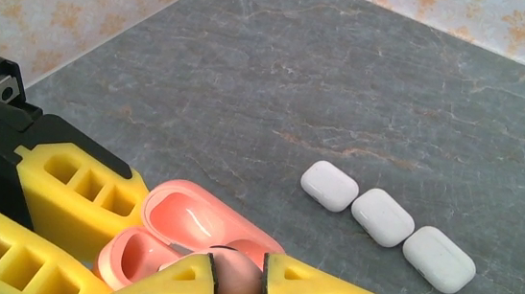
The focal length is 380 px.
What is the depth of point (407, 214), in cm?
37.6
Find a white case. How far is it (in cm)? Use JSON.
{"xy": [387, 222], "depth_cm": 37.3}
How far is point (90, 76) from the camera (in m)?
0.605
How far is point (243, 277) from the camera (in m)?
0.087
